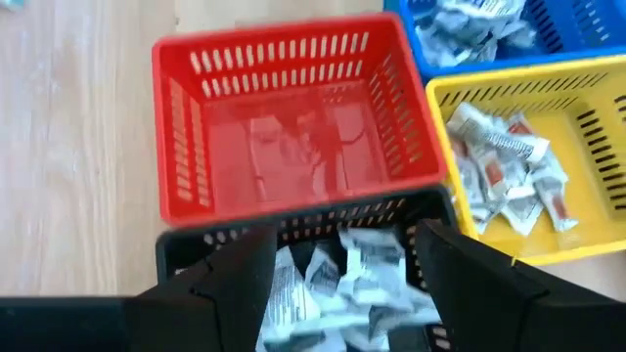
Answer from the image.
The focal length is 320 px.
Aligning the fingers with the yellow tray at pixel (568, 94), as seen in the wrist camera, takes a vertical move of 1.3 inches up.
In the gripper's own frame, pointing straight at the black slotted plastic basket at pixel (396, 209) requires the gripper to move down.
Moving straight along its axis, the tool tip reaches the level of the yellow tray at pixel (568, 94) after 5.4 inches.
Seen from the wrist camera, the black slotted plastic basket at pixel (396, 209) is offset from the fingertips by 1.5 inches to the right.
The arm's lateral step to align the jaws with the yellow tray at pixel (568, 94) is 6.8 inches to the right.
